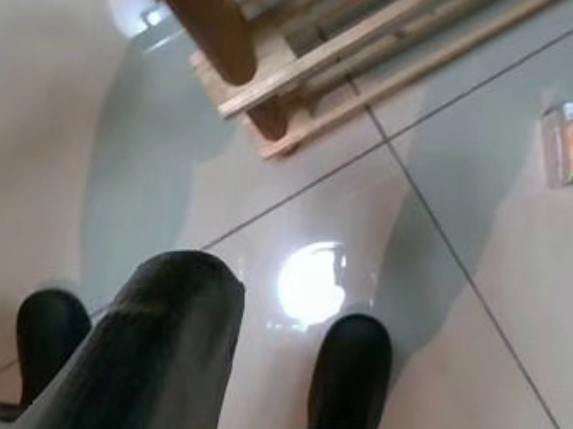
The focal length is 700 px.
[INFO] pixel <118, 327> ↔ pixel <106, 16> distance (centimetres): 65.3
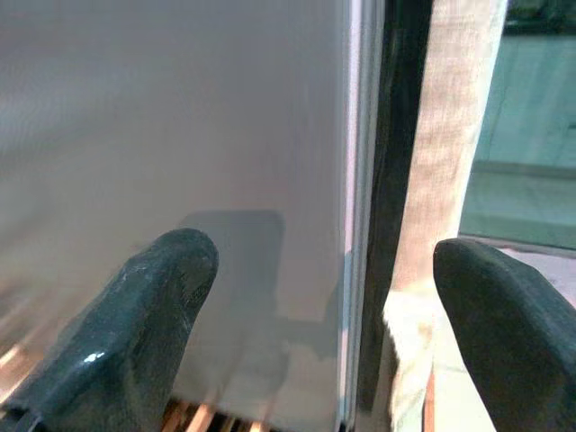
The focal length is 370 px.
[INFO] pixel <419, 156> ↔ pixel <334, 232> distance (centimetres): 5.0
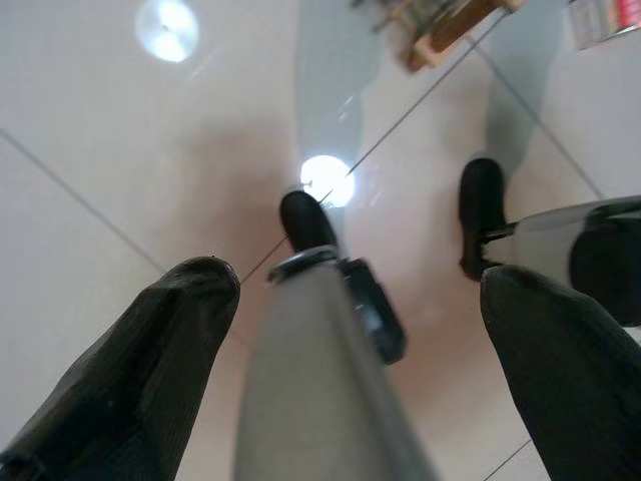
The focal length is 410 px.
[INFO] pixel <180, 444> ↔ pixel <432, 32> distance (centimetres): 53.3
